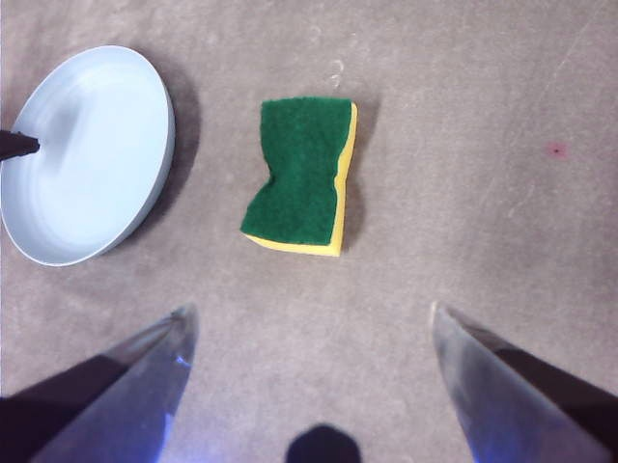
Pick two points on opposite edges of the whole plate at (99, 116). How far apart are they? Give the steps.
Physical span ≈ 19.7 cm
Edge pixels: (35, 261), (139, 54)
Span in pixels = √((139 − 35)² + (261 − 54)²) = 232 px
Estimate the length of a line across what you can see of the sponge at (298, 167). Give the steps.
Physical span ≈ 10.3 cm
Edge pixels: (289, 251), (307, 98)
Span in pixels = √((307 − 289)² + (251 − 98)²) = 154 px
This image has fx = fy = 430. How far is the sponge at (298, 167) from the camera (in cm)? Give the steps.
Distance = focal length × physical span ÷ span in pixels = 430 × 10.3 ÷ 154 = 28.8 cm
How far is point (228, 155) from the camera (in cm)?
35.2
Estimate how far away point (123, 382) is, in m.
0.070
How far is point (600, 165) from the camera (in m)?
0.249
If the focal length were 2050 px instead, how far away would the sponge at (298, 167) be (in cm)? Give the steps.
Distance = focal length × physical span ÷ span in pixels = 2050 × 10.3 ÷ 154 = 137.1 cm
